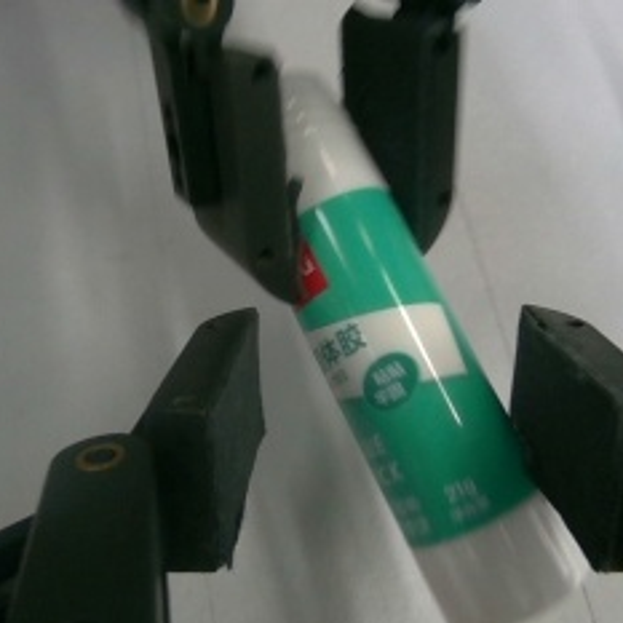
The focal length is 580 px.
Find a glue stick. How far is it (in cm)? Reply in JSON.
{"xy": [501, 560], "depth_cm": 8.4}
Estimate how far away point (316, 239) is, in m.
0.096
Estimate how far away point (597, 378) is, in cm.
6.9
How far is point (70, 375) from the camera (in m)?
0.135
